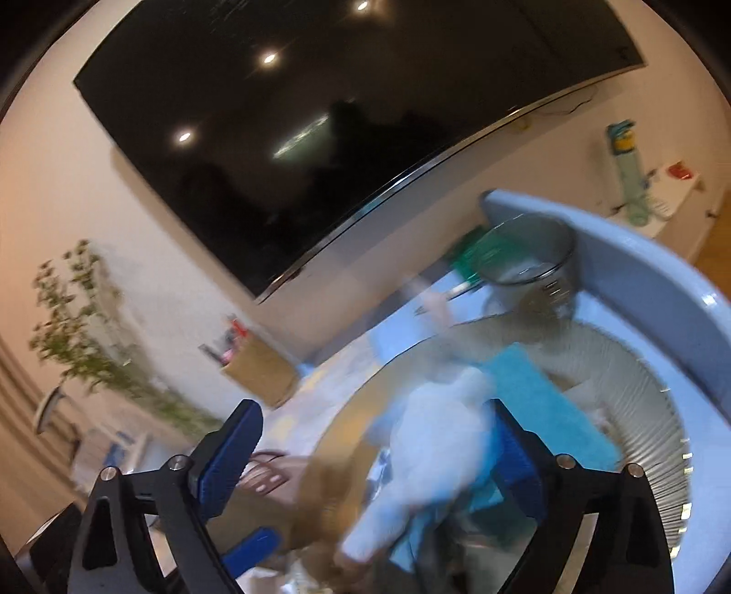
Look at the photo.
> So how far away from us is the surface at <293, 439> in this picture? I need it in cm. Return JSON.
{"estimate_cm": 37.0}
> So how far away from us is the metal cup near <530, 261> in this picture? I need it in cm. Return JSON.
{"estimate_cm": 27.8}
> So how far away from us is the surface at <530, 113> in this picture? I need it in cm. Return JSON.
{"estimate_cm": 32.6}
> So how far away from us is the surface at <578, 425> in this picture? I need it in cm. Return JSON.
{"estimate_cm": 11.6}
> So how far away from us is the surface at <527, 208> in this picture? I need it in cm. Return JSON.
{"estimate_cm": 25.8}
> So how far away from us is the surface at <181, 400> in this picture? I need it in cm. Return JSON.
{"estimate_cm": 49.6}
